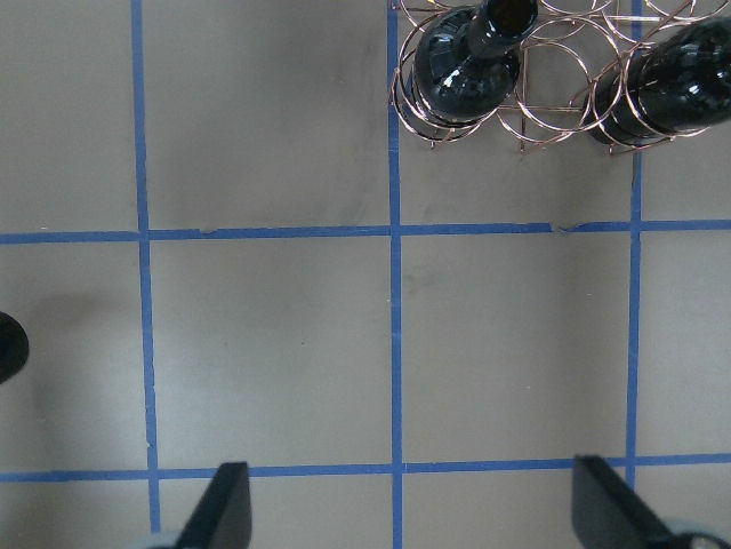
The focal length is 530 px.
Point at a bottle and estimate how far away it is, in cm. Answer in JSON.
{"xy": [679, 82], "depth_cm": 35.7}
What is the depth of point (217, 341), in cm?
52.1
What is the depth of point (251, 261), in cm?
51.6
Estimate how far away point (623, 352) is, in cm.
53.1
